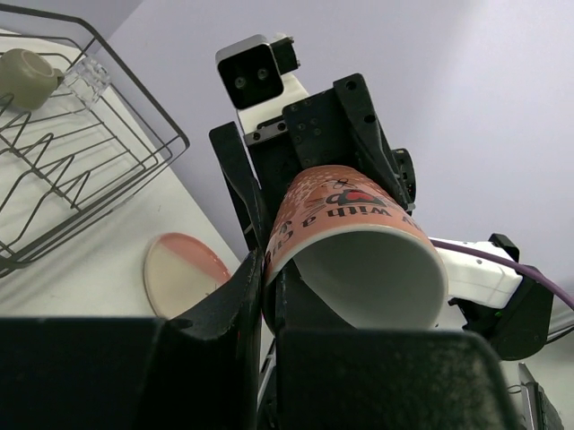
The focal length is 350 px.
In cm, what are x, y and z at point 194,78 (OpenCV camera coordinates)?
(-19.0, -28.8, 72.4)

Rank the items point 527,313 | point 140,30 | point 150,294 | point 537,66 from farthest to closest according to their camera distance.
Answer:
point 140,30, point 537,66, point 150,294, point 527,313

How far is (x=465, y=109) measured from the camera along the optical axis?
66.2 centimetres

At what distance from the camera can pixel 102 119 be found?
0.624m

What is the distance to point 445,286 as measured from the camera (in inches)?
5.01

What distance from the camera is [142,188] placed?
620mm

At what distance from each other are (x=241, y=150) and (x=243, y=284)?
14.3 centimetres

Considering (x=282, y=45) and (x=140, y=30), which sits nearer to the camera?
(x=282, y=45)

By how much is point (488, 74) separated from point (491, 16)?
97 millimetres

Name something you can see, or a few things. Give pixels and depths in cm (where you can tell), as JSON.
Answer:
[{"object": "pink mug", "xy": [350, 216], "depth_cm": 12.0}, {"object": "glass", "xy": [86, 80]}]

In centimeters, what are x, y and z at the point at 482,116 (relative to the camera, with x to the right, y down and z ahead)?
(37.5, -19.3, 66.1)

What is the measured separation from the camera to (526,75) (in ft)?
2.076

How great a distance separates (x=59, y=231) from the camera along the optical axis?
441mm

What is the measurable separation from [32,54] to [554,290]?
0.672 metres

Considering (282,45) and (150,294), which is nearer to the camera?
(282,45)

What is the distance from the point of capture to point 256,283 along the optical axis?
0.358ft

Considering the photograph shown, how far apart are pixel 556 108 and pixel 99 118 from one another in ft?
2.720

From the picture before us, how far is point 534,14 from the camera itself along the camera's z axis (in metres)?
0.605
